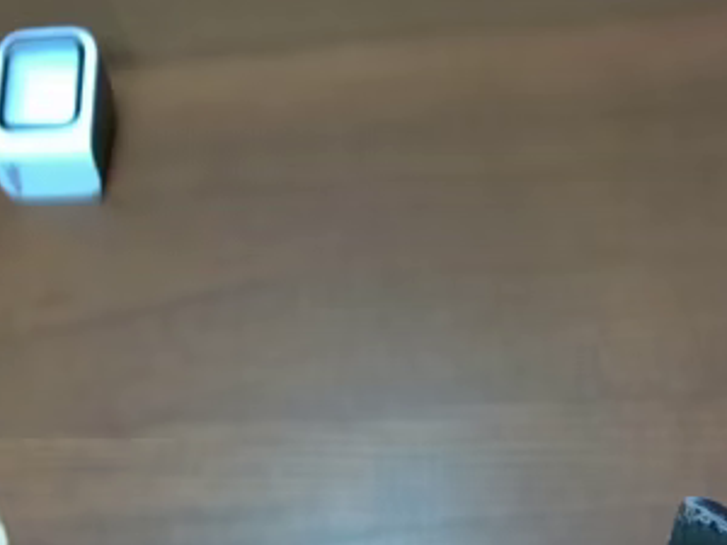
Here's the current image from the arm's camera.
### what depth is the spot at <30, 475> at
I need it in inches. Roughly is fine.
21 in

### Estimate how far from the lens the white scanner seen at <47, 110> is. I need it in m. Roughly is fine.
0.61 m

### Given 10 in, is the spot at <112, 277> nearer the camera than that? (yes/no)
no

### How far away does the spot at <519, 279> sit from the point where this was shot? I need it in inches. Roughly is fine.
23 in

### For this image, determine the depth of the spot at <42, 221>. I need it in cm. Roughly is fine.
64 cm

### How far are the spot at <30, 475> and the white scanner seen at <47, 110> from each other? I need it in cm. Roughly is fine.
29 cm

